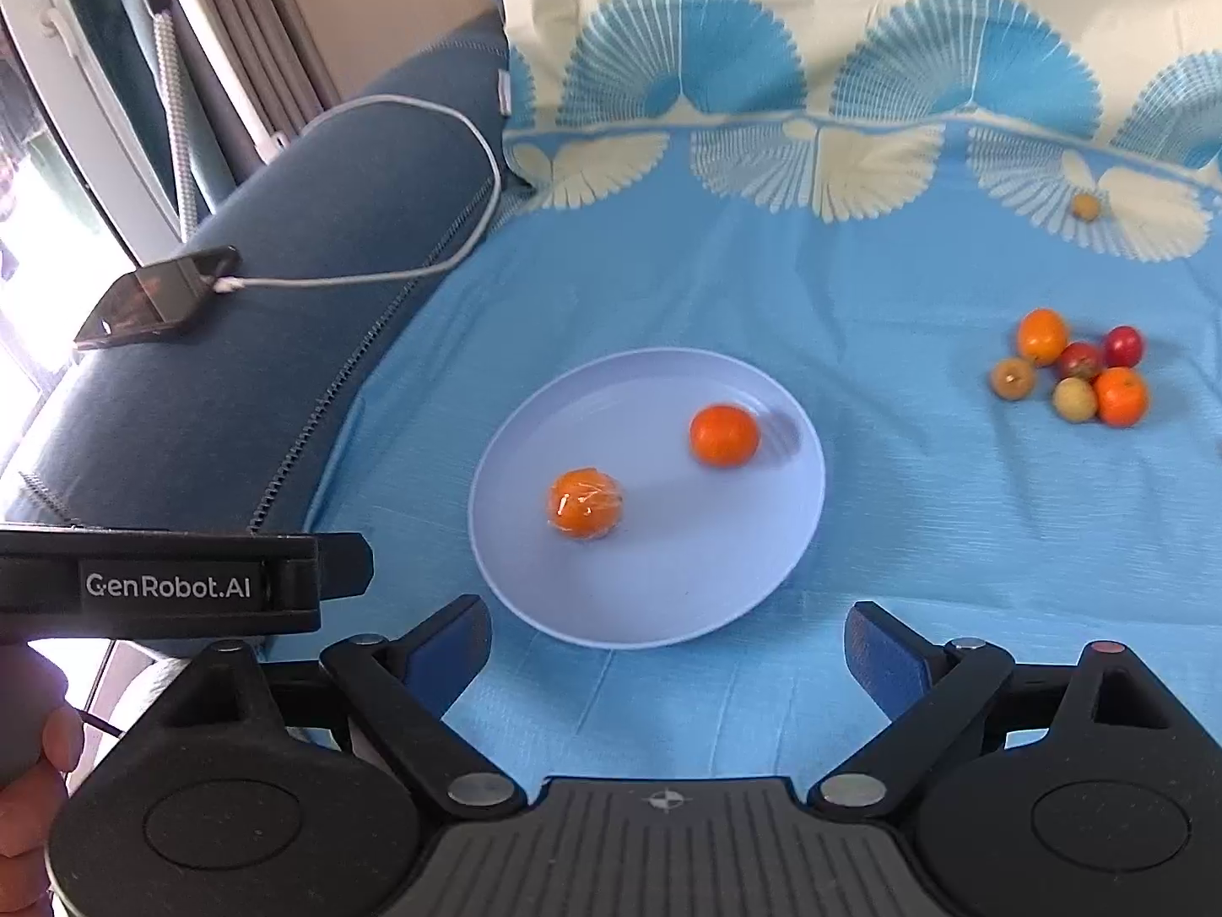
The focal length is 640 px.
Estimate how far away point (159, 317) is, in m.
0.297
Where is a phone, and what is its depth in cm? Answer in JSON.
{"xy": [156, 297], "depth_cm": 31.1}
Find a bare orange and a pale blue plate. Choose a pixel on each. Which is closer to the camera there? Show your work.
Bare orange: pixel (723, 434), depth ≈ 34.1 cm
Pale blue plate: pixel (675, 610), depth ≈ 30.6 cm
Compare the depths: 30.6 < 34.1
Answer: pale blue plate
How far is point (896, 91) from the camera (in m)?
0.508
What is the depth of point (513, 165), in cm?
60.3
